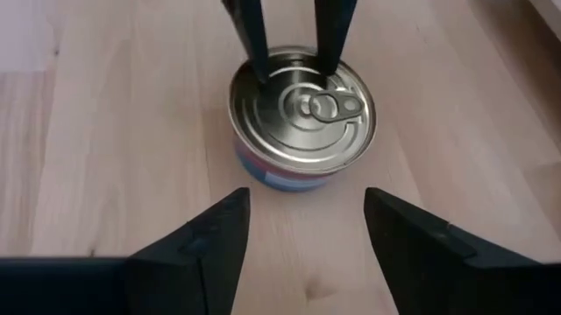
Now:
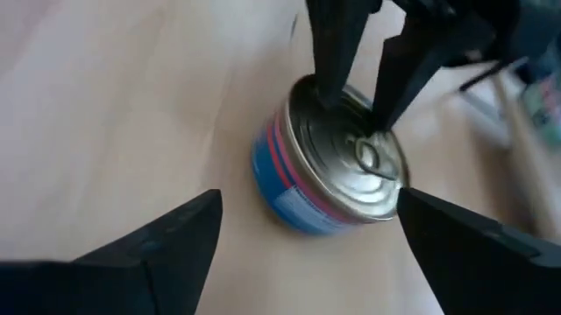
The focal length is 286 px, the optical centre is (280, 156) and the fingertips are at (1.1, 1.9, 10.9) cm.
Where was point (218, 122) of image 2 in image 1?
[203, 105]
